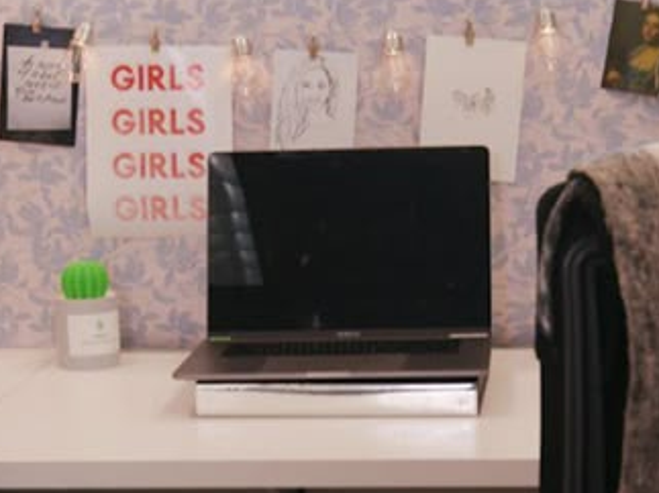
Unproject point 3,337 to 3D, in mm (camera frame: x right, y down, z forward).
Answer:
(-421, 117, 2061)

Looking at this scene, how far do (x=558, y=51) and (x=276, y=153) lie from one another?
1.22 ft

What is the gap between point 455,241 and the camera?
1874mm

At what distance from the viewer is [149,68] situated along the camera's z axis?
2.00 m

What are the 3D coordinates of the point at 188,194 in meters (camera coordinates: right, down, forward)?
(-0.18, -0.07, 2.00)

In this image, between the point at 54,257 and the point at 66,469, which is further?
the point at 54,257

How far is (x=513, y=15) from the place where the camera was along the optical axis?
196 cm

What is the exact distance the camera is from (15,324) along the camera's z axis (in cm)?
206

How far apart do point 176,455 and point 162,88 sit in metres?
0.60

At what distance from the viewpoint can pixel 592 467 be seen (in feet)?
3.00

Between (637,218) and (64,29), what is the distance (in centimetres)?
127

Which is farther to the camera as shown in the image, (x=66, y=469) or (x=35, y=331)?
(x=35, y=331)

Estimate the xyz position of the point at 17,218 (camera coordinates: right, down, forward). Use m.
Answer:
(-0.40, -0.04, 2.03)

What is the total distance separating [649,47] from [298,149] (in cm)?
44

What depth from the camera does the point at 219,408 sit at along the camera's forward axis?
1690mm

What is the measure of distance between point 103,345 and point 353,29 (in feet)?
1.62

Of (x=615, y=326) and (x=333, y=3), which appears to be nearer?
(x=615, y=326)

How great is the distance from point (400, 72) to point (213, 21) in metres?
0.24

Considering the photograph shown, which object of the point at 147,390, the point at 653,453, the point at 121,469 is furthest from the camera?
the point at 147,390

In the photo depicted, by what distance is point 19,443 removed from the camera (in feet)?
5.26

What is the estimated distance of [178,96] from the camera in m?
2.00

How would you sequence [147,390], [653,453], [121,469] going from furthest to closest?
[147,390] → [121,469] → [653,453]

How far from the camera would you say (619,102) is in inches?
77.6
